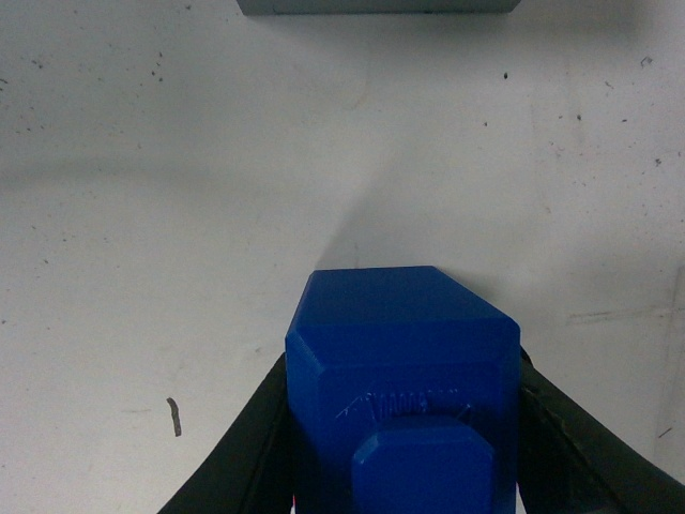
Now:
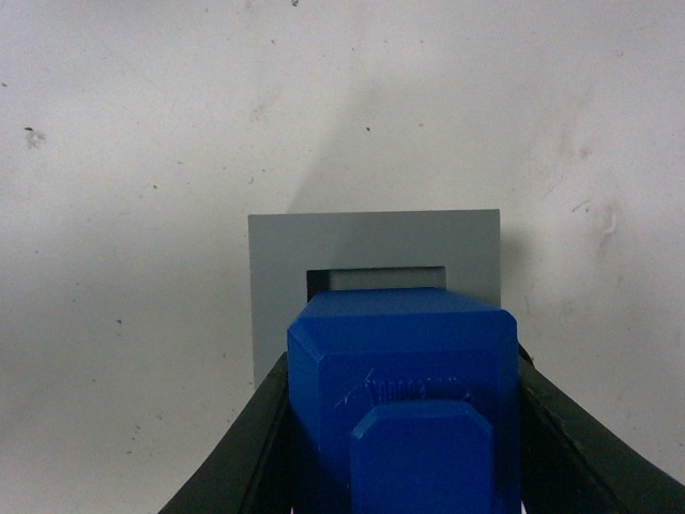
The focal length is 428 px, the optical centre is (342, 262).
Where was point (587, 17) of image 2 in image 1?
out of view
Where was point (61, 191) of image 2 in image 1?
out of view
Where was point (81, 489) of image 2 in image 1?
out of view
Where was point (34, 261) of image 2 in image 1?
out of view
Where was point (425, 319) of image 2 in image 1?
on the gripper
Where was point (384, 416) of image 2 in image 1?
on the gripper
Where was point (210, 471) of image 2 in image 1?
on the gripper
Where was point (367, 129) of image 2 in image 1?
out of view
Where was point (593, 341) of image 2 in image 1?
out of view
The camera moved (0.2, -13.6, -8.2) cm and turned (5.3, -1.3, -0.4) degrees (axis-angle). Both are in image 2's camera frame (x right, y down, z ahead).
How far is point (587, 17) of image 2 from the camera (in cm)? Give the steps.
In image 1: out of view, so can't triangulate
Estimated depth ≈ 22.6 cm
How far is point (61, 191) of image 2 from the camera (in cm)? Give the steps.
In image 1: out of view, so can't triangulate
Estimated depth ≈ 22.1 cm
